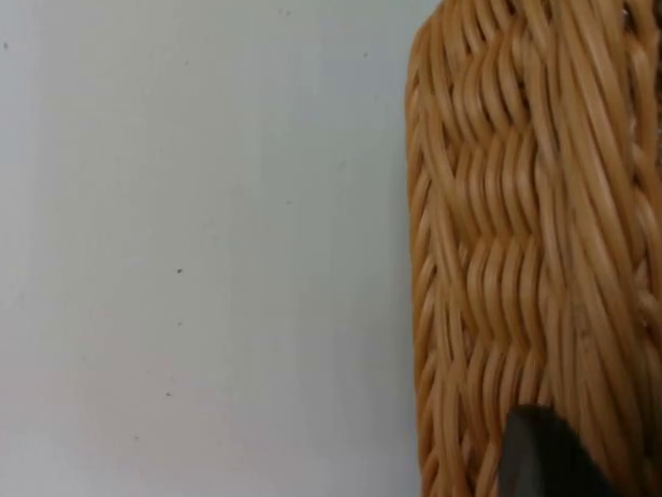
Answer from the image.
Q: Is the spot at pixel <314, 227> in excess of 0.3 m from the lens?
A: no
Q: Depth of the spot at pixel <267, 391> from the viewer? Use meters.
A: Its depth is about 0.201 m.
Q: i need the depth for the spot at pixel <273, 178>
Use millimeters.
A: Close to 212 mm.
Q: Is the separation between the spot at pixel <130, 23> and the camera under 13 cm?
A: no
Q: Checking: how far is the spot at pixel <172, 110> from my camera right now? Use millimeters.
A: 195 mm.
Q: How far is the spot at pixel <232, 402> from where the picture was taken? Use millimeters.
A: The depth is 194 mm.
